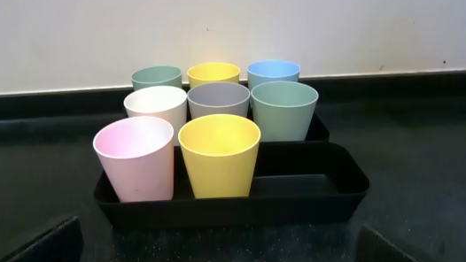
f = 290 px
### Now find how far the yellow cup @ (220, 137) is from the pink cup @ (133, 142). Measure in centimeters. Return JSON.
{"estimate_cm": 9.5}

### Would a 4 centimeters slot accommodate the pink cup @ (133, 142) widthwise? Return JSON.
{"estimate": false}

### At what distance from the camera does the black tray @ (310, 181) appear, in centimeters? Return JSON.
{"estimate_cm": 33.4}

### I'd like to know the width of the yellow cup @ (220, 137). Measure in centimeters. Return JSON.
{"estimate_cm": 6.5}

